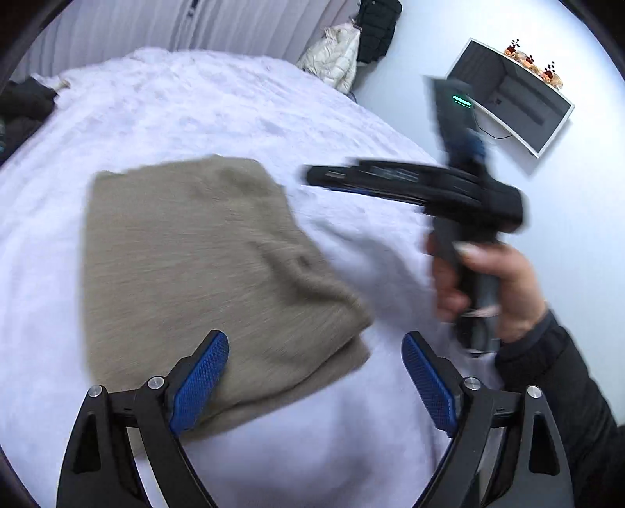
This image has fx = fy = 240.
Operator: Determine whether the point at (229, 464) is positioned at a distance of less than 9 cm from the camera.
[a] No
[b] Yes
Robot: a
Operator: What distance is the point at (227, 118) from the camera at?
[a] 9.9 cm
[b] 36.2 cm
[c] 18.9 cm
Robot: b
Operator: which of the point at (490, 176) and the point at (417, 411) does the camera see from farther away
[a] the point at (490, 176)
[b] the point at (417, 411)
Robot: b
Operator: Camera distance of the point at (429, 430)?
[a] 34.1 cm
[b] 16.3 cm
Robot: b
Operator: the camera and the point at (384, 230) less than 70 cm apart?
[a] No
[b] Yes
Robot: b
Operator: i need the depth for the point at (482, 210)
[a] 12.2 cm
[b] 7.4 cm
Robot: a
